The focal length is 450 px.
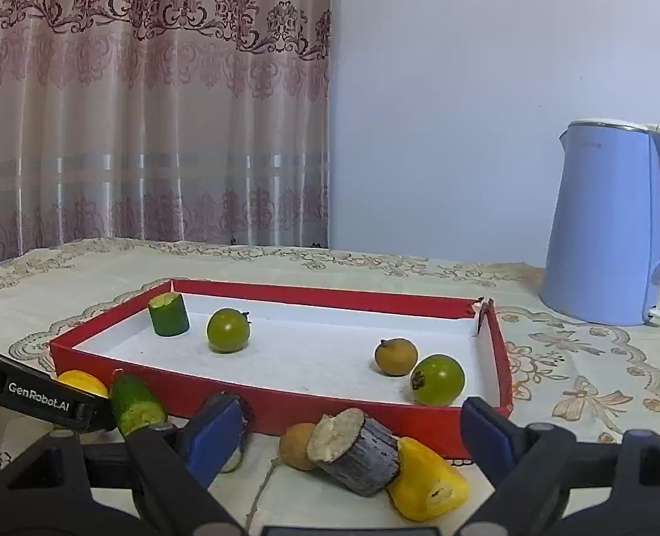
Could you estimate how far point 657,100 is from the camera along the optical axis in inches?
31.34

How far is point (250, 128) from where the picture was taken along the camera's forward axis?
132.9 centimetres

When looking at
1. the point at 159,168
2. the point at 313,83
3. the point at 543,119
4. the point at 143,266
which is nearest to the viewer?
the point at 143,266

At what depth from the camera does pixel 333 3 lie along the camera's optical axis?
4.529ft

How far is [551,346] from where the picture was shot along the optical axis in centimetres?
38.1

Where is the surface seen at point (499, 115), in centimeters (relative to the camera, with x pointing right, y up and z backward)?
(44.4, 41.2, -110.5)

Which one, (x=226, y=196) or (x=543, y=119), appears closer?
(x=543, y=119)

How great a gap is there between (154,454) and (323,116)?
4.911 feet

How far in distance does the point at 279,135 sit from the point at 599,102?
0.940m

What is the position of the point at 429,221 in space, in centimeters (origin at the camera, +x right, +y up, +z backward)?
(28.9, 13.8, -130.6)

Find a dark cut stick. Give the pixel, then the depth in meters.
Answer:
(359, 447), 0.195 meters

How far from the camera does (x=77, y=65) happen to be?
36.36 inches

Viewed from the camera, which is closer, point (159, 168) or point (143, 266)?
point (143, 266)

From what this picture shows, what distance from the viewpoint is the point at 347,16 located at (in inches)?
53.39

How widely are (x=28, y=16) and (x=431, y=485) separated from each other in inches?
44.82

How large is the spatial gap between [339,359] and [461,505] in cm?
17.8

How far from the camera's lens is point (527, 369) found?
336 millimetres

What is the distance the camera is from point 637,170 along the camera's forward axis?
1.337 ft
